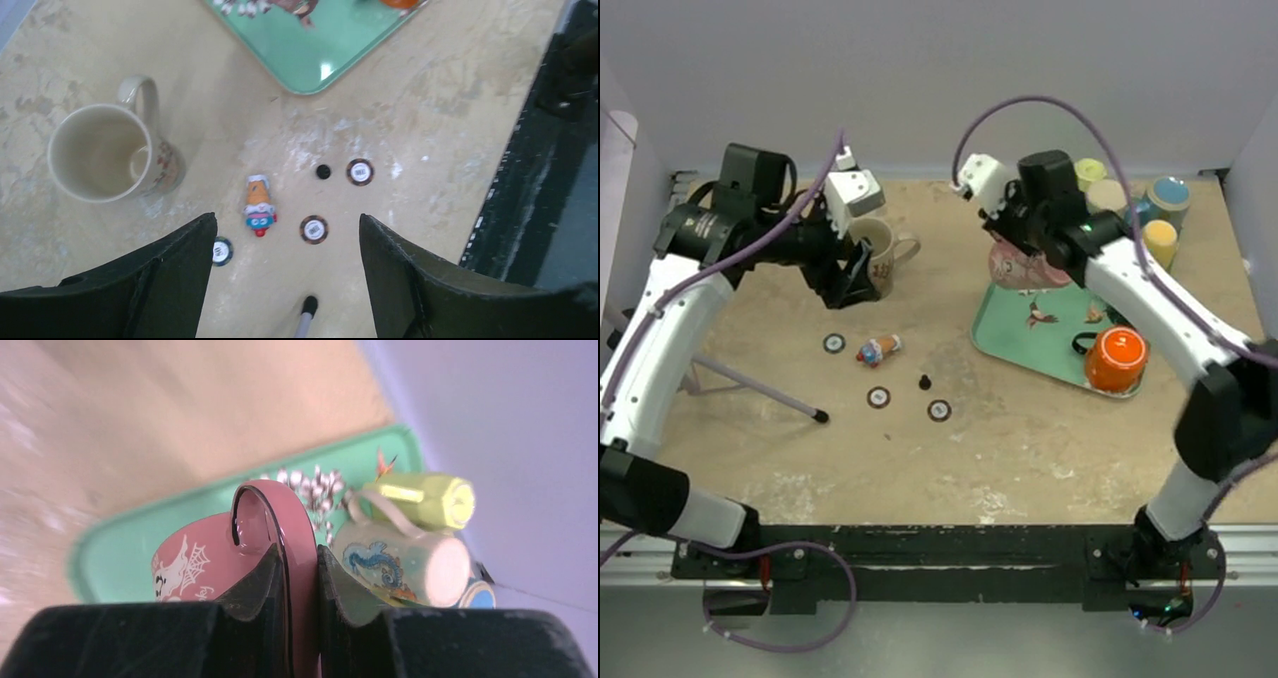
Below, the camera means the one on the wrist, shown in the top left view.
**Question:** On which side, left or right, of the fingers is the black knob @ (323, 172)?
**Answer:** right

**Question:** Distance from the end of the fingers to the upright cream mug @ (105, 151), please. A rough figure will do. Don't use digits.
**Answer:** twenty-seven centimetres

